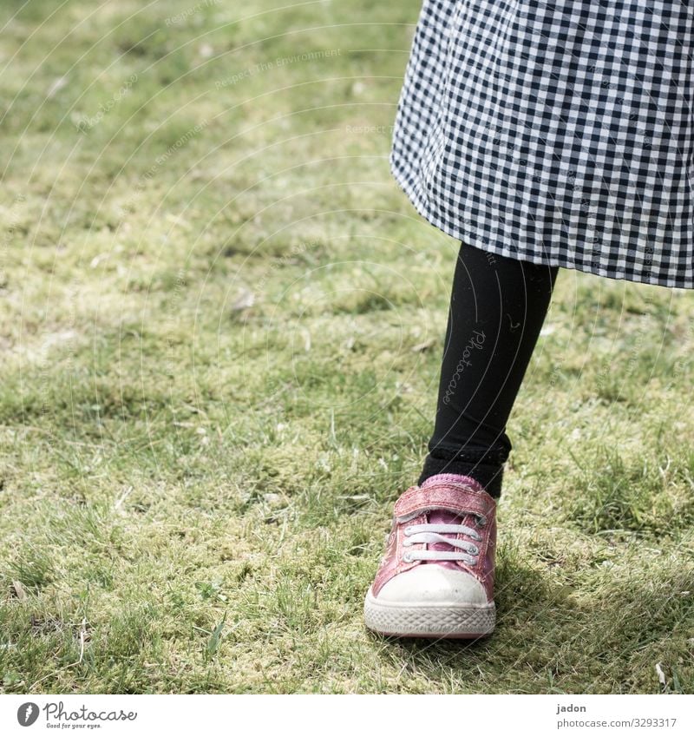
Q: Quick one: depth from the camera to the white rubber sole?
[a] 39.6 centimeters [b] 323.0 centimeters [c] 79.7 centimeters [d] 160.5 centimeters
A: c
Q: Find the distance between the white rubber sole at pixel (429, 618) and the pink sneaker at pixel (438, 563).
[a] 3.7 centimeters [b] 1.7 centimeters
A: a
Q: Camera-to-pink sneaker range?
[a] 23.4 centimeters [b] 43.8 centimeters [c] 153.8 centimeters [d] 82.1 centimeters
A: d
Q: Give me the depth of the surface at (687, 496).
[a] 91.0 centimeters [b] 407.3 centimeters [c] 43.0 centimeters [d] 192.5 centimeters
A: a
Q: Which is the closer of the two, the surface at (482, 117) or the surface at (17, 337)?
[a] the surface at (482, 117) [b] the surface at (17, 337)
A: a
